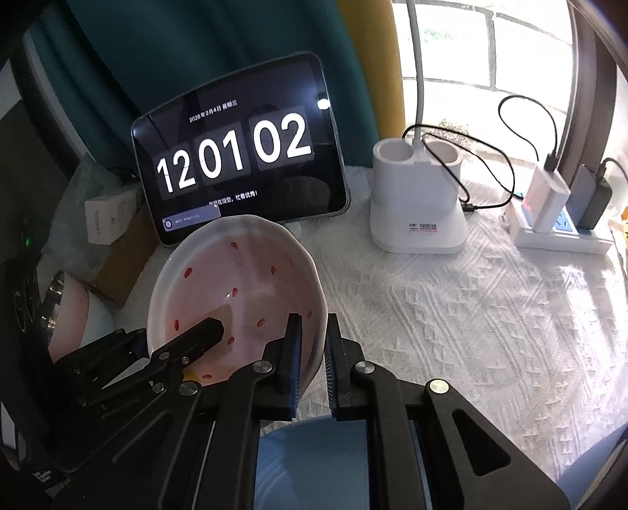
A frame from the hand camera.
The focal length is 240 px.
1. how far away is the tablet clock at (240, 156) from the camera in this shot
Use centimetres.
23.2 cm
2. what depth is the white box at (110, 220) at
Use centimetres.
20.2 cm
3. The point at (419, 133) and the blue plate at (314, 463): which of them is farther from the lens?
the point at (419, 133)
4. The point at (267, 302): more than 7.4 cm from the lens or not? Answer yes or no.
yes
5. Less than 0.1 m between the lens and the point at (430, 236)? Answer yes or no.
no
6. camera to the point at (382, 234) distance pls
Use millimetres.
226 mm
